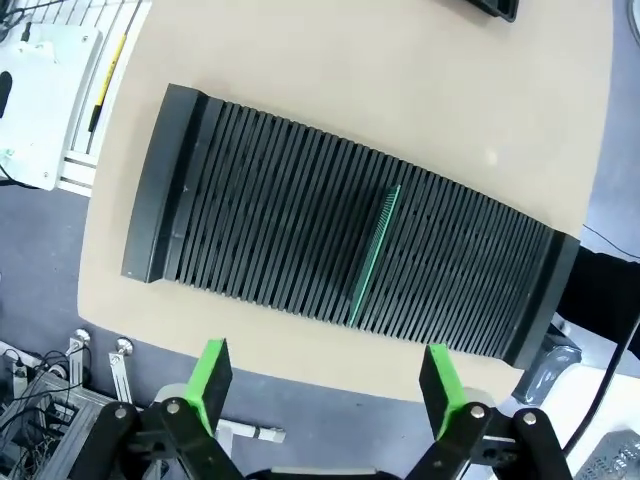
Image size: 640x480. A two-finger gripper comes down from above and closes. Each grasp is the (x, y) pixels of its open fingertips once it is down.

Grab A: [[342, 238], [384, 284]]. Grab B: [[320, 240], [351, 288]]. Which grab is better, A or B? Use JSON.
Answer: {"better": "A", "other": "misses"}

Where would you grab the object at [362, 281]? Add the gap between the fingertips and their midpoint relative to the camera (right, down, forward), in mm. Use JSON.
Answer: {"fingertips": [[354, 254], [381, 260]], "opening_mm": 27, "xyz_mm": [44, 8, 330]}

